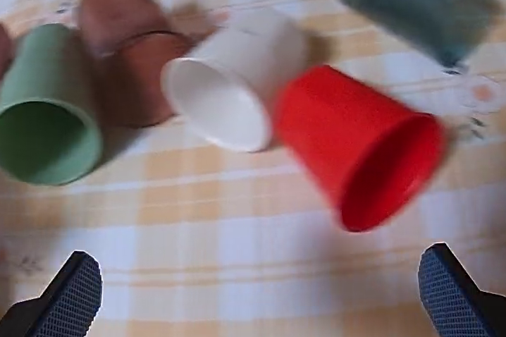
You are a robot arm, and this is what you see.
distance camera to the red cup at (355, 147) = 172 mm
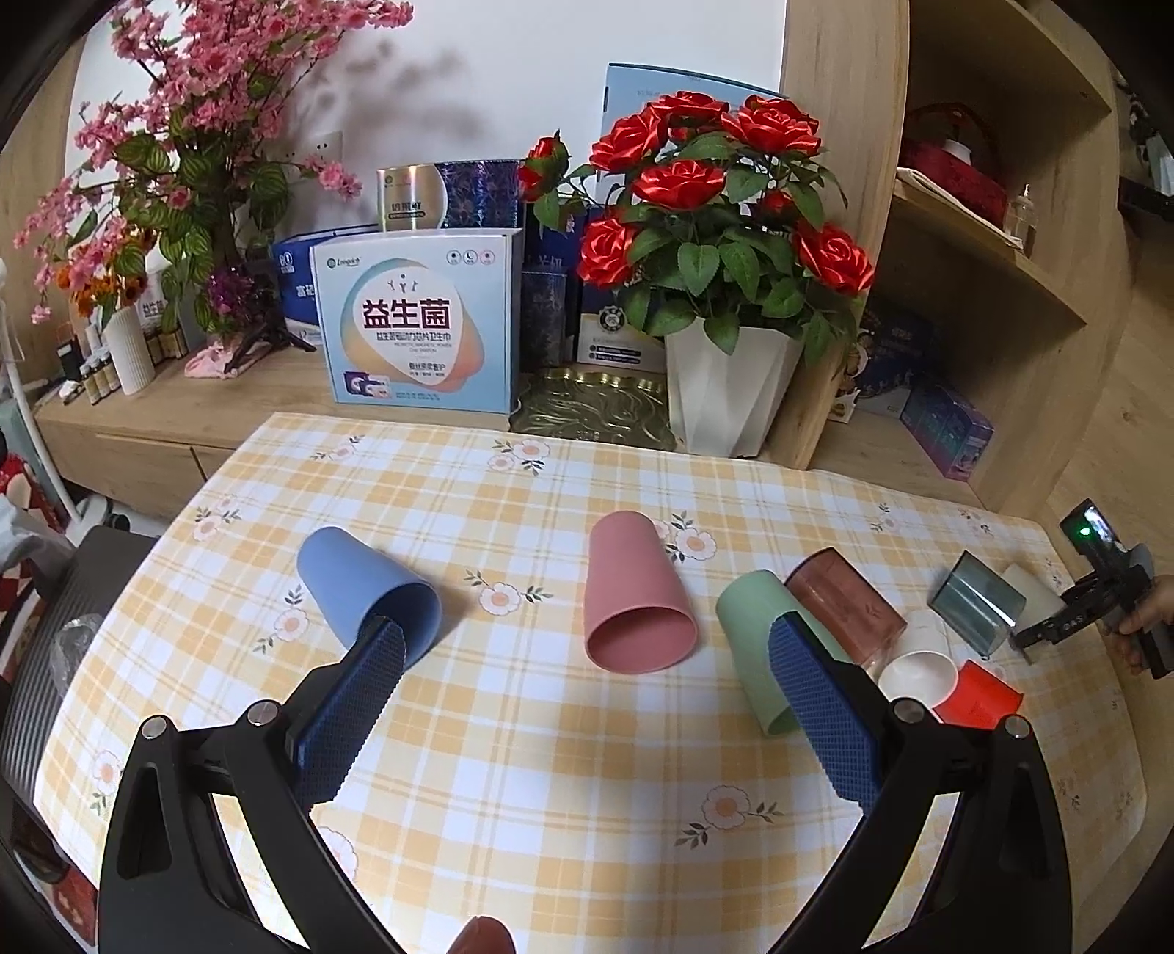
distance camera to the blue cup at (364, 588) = 238 mm
